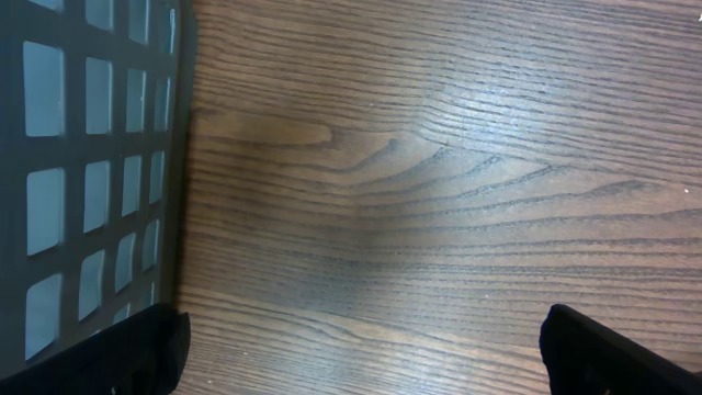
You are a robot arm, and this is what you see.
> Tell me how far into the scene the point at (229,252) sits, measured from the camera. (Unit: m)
0.241 meters
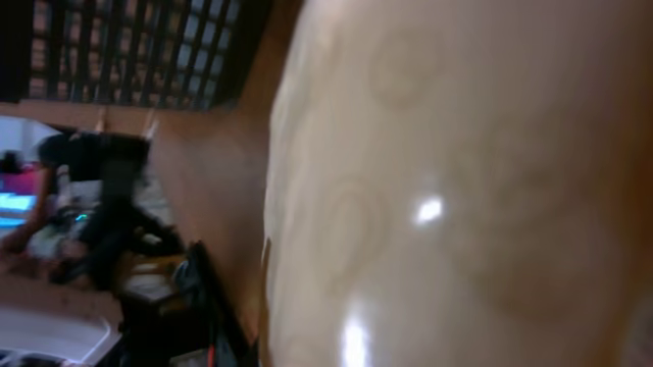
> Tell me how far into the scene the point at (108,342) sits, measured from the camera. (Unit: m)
0.380 meters
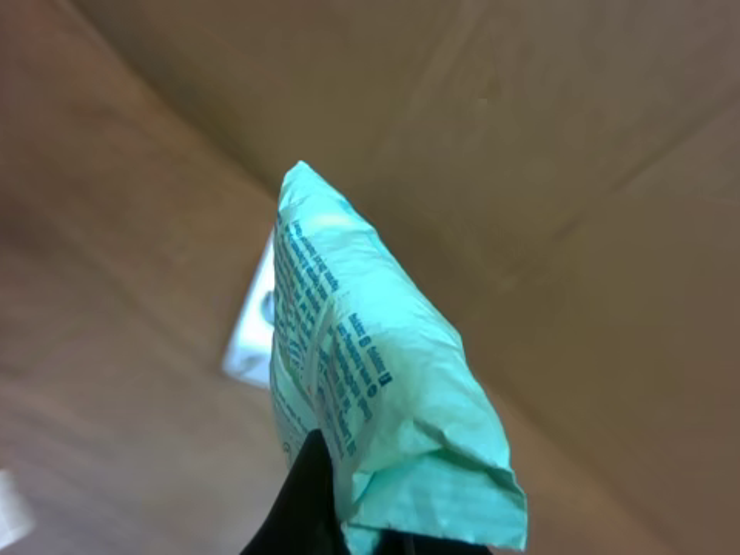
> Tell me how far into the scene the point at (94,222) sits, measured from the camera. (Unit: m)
0.420 meters
